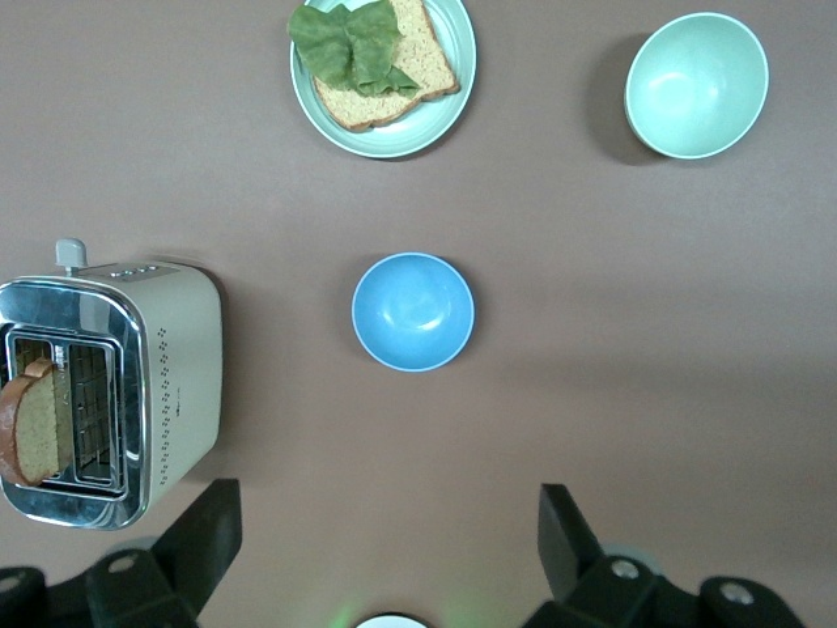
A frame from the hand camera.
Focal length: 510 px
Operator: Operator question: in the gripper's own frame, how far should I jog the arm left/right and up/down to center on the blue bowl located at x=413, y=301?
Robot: 0.1 cm left, then 4.5 cm up
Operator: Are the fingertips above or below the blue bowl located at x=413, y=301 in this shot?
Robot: below
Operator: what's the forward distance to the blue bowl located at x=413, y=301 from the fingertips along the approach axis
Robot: 44.6 cm
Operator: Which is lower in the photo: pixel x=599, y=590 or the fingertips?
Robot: pixel x=599, y=590
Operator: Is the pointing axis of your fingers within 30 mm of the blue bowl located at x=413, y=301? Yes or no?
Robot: no
